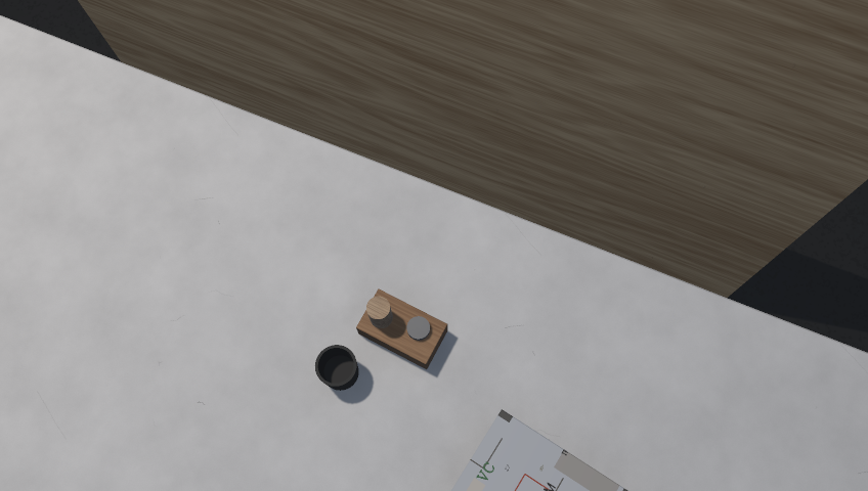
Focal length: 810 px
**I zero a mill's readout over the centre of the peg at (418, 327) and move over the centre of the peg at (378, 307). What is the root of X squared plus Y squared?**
0.036 meters

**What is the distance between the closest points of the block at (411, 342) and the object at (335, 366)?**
0.021 meters

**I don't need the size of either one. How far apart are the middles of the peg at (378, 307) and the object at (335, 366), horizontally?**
0.061 meters

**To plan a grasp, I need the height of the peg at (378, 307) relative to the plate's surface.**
0.035 meters

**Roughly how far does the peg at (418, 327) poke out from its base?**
0.006 meters

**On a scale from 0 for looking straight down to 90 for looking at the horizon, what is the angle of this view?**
19°

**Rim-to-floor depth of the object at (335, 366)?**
0.027 meters

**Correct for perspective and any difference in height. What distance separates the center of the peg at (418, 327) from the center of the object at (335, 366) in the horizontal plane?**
0.082 meters

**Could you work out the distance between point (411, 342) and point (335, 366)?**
0.077 meters

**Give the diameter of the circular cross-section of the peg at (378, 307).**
0.021 meters

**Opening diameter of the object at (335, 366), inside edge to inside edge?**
0.032 meters

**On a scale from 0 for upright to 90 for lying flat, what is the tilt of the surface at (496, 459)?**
90°

